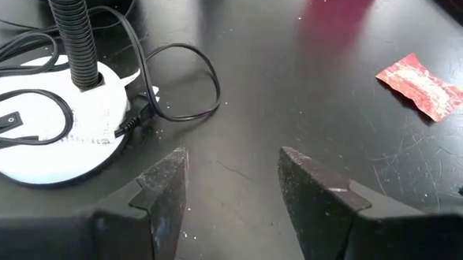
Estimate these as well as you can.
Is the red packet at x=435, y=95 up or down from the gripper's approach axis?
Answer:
In the gripper's own frame, pointing straight at the red packet at x=435, y=95 requires the gripper to move down.
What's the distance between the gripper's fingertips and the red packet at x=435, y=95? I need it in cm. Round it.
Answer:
The fingertips are 34 centimetres from the red packet at x=435, y=95.
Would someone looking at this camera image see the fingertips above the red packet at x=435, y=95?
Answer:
No.
